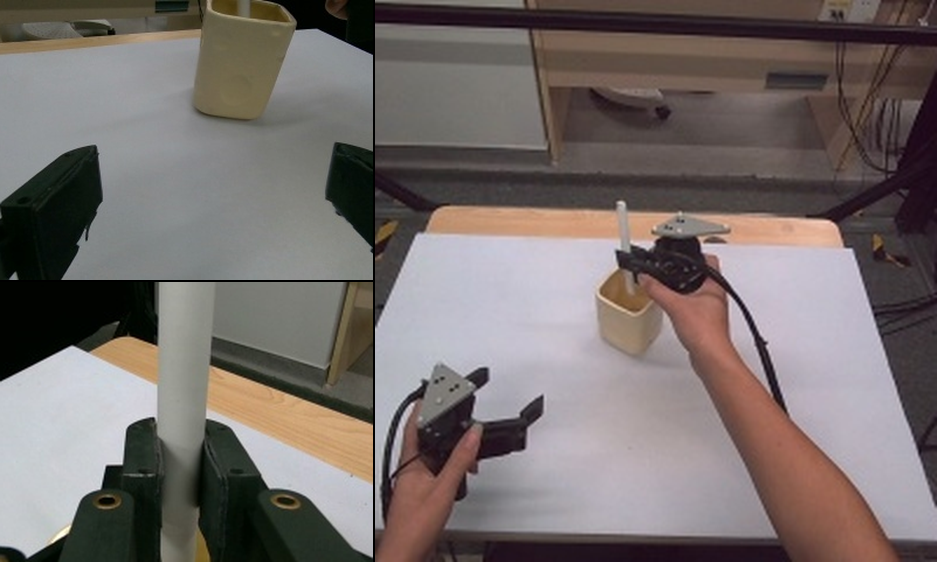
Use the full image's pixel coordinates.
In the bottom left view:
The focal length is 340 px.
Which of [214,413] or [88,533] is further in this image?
[214,413]

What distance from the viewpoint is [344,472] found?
0.947ft

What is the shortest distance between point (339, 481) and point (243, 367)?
4.517ft

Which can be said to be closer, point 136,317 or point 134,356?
point 134,356

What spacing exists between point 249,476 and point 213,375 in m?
0.377

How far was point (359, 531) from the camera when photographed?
0.248m

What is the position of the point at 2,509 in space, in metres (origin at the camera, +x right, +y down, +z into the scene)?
(-0.157, 0.075, 0.274)

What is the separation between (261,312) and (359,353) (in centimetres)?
48.9

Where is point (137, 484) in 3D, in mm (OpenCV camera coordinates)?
(-11, 14, 75)

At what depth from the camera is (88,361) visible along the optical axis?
0.460 m

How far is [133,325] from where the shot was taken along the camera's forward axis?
139.7cm

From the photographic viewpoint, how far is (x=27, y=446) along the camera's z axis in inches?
13.19

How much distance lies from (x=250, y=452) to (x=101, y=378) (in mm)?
216

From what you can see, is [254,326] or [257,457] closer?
[257,457]

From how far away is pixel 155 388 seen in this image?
1.313 feet

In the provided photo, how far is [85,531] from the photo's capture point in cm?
5.9

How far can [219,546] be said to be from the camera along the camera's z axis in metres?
0.079

